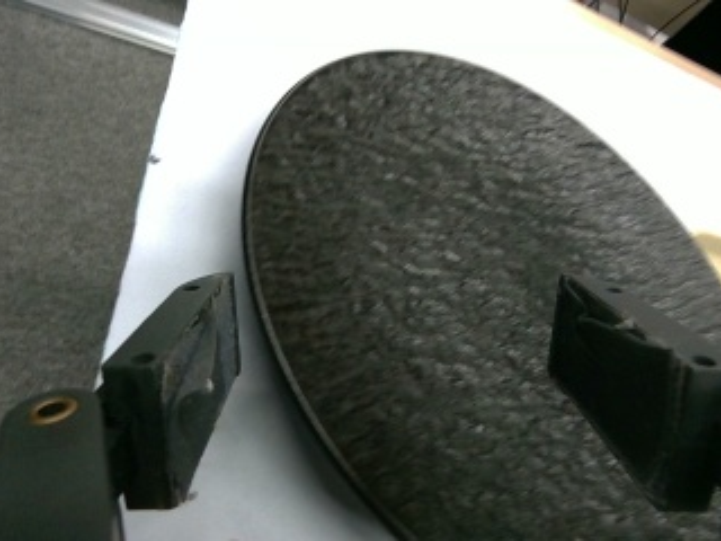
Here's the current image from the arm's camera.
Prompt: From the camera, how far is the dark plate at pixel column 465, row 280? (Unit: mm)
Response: 178

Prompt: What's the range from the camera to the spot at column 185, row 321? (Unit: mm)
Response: 77

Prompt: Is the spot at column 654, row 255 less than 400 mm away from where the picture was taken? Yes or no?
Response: yes

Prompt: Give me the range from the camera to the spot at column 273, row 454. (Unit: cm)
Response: 12.1

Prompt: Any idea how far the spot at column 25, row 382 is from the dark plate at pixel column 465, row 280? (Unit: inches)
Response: 26.6

